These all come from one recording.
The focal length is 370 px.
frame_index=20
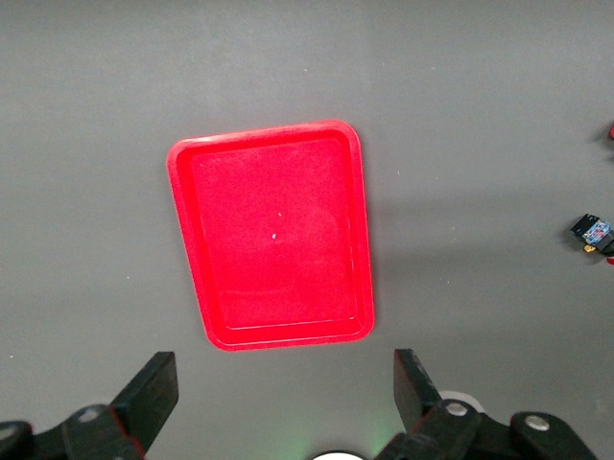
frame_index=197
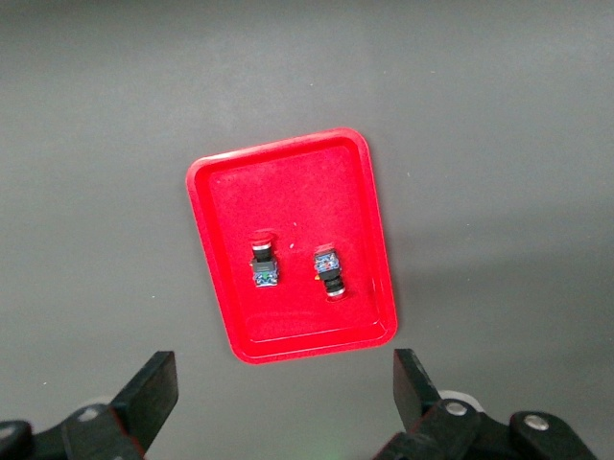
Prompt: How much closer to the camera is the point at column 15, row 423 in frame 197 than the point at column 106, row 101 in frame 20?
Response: 41.3 cm

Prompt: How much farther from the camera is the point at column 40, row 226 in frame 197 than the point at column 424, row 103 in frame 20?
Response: 9.6 cm

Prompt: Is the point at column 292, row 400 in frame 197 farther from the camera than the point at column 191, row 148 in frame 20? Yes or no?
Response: yes

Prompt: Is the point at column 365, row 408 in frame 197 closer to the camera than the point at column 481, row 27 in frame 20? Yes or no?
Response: no

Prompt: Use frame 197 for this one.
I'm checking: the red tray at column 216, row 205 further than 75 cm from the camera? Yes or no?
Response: no

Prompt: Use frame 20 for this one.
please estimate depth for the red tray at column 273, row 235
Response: about 56.1 cm

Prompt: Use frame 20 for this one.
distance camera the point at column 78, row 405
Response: about 67.4 cm

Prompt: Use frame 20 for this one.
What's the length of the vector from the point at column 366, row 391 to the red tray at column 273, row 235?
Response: about 31.9 cm

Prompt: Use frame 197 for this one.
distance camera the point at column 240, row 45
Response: about 51.6 cm

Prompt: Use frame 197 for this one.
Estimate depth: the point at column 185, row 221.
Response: about 57.8 cm

